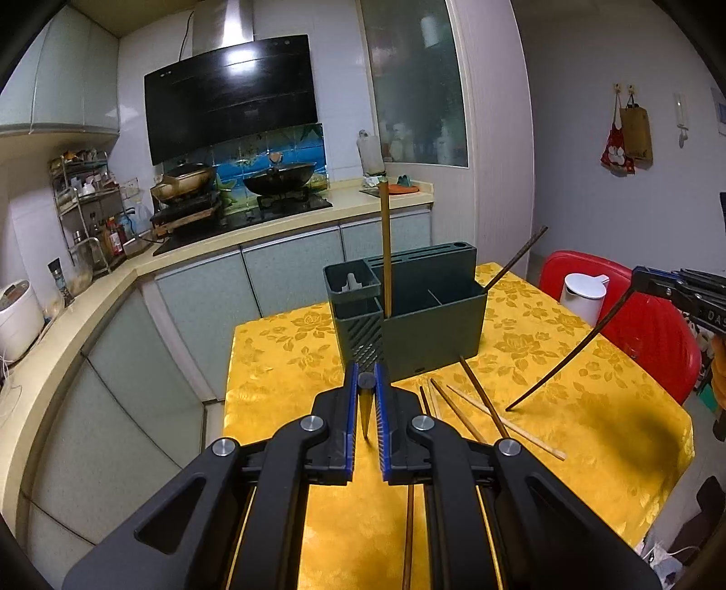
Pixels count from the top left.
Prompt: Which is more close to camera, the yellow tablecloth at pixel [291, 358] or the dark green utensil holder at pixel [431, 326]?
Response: dark green utensil holder

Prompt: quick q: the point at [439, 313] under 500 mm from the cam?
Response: yes

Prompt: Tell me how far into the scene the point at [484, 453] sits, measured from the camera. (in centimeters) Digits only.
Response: 6.7

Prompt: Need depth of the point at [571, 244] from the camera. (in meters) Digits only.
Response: 1.726

